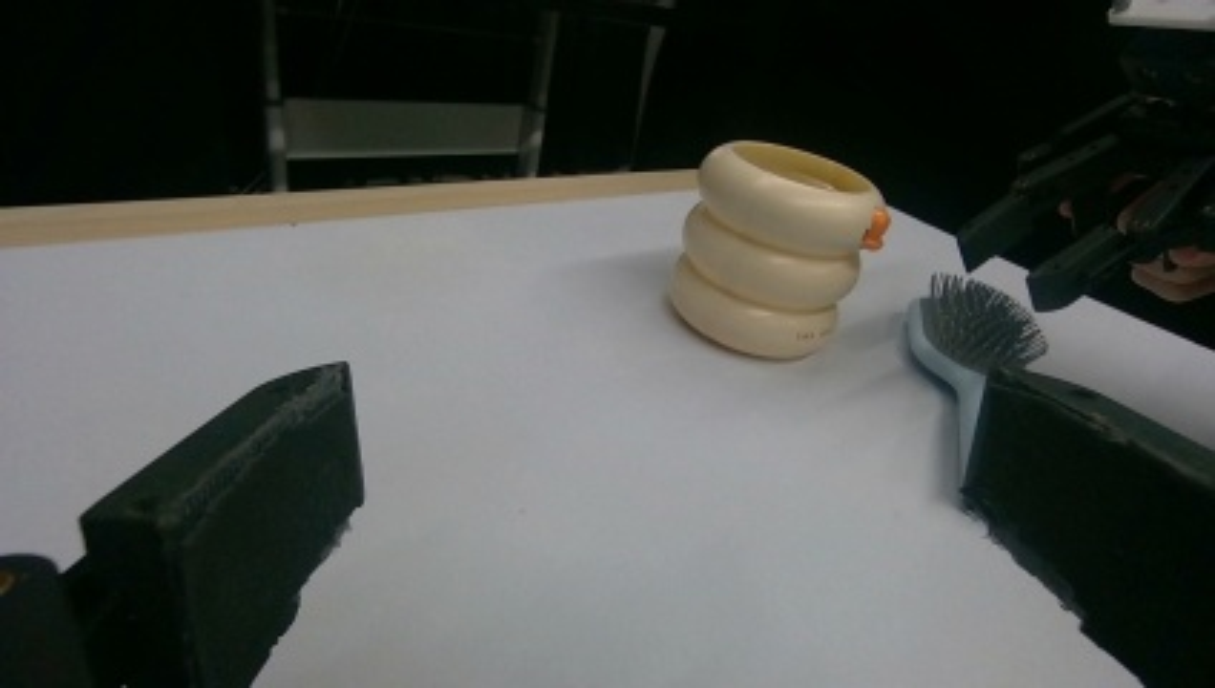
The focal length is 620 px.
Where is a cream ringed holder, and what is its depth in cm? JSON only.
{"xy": [775, 250], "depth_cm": 31.8}
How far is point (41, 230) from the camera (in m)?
0.339
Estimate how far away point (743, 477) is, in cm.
27.1
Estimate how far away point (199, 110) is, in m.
1.195
